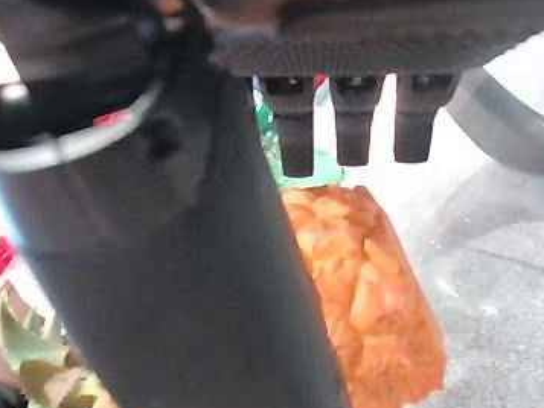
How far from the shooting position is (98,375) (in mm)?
65

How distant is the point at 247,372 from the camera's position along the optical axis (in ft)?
0.215

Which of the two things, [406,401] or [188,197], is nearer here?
[188,197]

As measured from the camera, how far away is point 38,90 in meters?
0.055

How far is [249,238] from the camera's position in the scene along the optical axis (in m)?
0.062

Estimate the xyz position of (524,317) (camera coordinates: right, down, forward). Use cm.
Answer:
(31.7, 14.2, 54.3)

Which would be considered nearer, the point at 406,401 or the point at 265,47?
the point at 265,47

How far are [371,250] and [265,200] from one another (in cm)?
6.9

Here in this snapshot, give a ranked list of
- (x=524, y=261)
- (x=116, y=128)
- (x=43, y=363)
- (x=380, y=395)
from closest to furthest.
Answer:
(x=116, y=128), (x=380, y=395), (x=43, y=363), (x=524, y=261)

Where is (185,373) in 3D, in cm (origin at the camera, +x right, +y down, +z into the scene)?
(-1.2, 2.3, 6.4)

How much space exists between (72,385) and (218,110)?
0.149m

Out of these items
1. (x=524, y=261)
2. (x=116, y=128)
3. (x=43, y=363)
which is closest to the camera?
(x=116, y=128)

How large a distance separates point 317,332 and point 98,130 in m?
0.045

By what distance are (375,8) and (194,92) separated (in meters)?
0.023

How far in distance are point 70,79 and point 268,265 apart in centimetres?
3.4

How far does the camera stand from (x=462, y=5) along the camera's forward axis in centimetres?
4.6

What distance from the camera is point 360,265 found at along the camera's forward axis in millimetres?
123

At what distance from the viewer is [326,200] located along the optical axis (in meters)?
0.139

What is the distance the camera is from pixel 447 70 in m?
0.059

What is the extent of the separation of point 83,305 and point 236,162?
26 mm

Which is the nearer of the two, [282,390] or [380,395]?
[282,390]

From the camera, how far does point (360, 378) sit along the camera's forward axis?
0.116m

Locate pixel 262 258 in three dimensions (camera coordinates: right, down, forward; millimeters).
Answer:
(-1, 8, 64)
